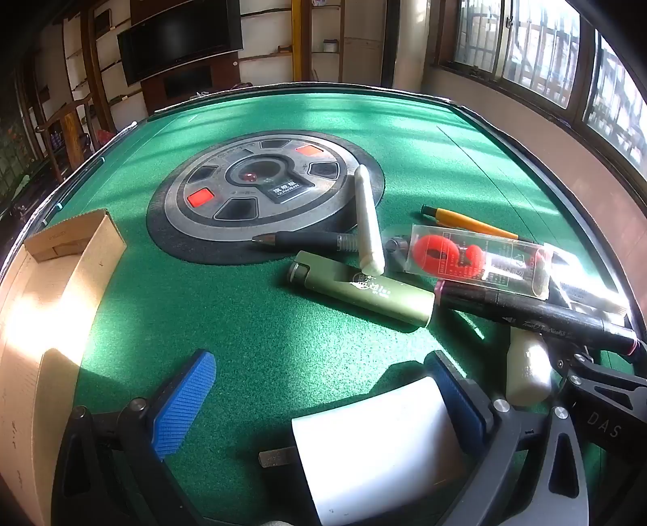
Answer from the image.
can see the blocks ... NO
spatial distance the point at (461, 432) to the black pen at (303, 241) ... 13 cm
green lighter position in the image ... (364, 293)
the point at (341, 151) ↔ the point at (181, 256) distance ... 19 cm
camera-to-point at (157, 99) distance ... 159 cm
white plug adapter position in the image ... (380, 445)
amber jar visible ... NO
